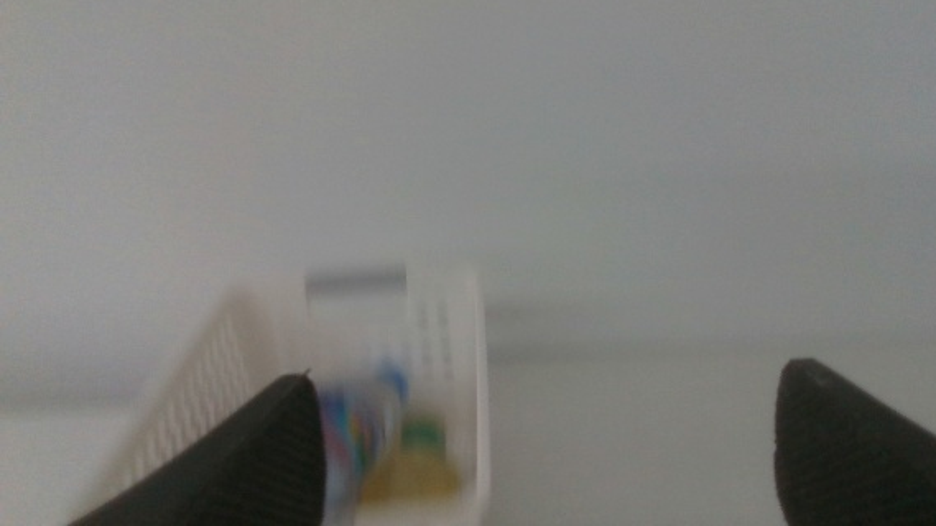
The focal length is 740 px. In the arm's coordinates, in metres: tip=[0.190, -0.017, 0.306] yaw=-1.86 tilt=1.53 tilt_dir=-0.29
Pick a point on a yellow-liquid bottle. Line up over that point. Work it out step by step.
Yellow-liquid bottle: at (412, 469)
Where the gripper would land: below the image
Error right in the image ≈ -0.080 m
Error up in the image ≈ 0.289 m
Image right, in the arm's axes = (cos(yaw), sin(yaw)) = (cos(-1.86), sin(-1.86)) = (-0.285, -0.958)
Image up, in the arm's axes = (-sin(yaw), cos(yaw)) = (0.958, -0.285)
Move = error right × image right + error up × image up = -0.080 × (-0.285, -0.958) + 0.289 × (0.958, -0.285) = (0.300, -0.006) m
Goal = tip + move = (0.190, -0.017) + (0.300, -0.006) = (0.490, -0.023) m
Distance to move = √(0.300² + (-0.006)²) = 0.300 m
Lined up before the move (within 0.02 m)? 0.300 ≥ 0.02, so no
